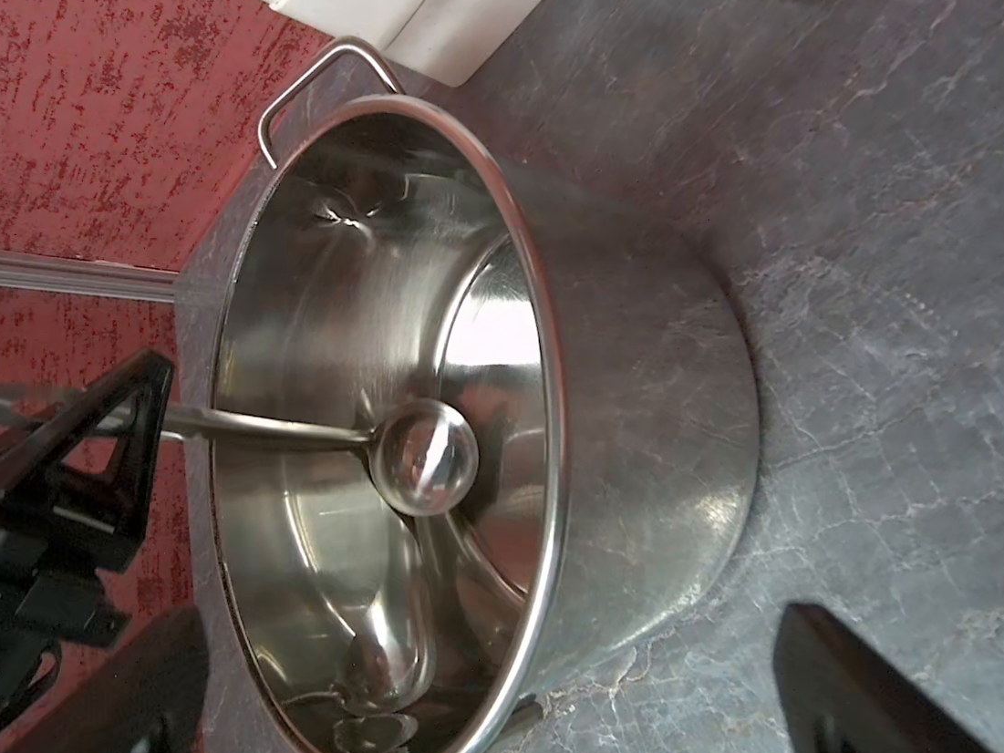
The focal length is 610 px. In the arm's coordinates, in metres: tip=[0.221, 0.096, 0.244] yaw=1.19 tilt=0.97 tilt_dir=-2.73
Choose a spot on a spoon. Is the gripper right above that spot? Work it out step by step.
Spoon: at (416, 452)
Going straight down, the gripper lands at: (897, 495)
Gap right in the image ≈ -0.251 m
Gap up in the image ≈ 0.004 m
Image right, in the arm's axes = (cos(yaw), sin(yaw)) = (cos(1.19), sin(1.19)) = (0.372, 0.928)
Image up, in the arm's axes = (-sin(yaw), cos(yaw)) = (-0.928, 0.372)
Move = gap right × image right + gap up × image up = -0.251 × (0.372, 0.928) + 0.004 × (-0.928, 0.372) = (-0.097, -0.231) m
New position = tip + move = (0.221, 0.096) + (-0.097, -0.231) = (0.124, -0.135) m
Length of the move = √((-0.097)² + (-0.231)²) = 0.251 m
Lined up (within 0.02 m)? 0.251 ≥ 0.02, so no
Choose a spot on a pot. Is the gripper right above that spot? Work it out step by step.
Pot: at (434, 273)
Going straight down, the gripper lands at: (897, 495)
Gap right in the image ≈ -0.241 m
Gap up in the image ≈ 0.113 m
Image right, in the arm's axes = (cos(yaw), sin(yaw)) = (cos(1.19), sin(1.19)) = (0.372, 0.928)
Image up, in the arm's axes = (-sin(yaw), cos(yaw)) = (-0.928, 0.372)
Move = gap right × image right + gap up × image up = -0.241 × (0.372, 0.928) + 0.113 × (-0.928, 0.372) = (-0.195, -0.182) m
New position = tip + move = (0.221, 0.096) + (-0.195, -0.182) = (0.026, -0.086) m
Length of the move = √((-0.195)² + (-0.182)²) = 0.267 m
Lined up (within 0.02 m)? 0.267 ≥ 0.02, so no
